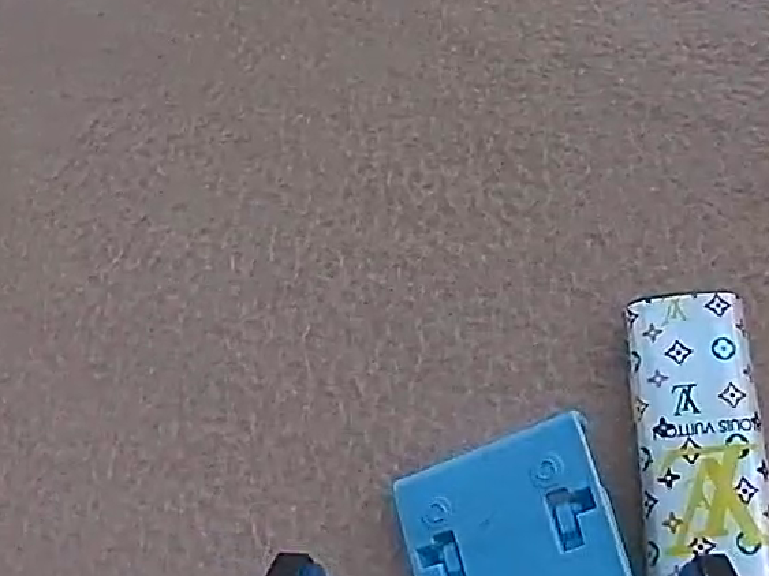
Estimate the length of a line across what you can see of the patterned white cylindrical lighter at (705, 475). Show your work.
Real span ≈ 2.2 cm
Edges: (642, 483), (767, 469)
Apparent span = √((767 − 642)² + (483 − 469)²) = 126 px
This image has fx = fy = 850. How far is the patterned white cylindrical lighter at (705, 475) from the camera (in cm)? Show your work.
Distance = focal length × real span ÷ apparent span = 850 × 2.2 ÷ 126 = 14.8 cm
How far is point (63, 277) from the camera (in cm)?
18.7
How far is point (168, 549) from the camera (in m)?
0.156
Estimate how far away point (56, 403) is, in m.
0.173
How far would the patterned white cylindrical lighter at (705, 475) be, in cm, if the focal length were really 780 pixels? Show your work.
Distance = focal length × real span ÷ apparent span = 780 × 2.2 ÷ 126 = 13.6 cm
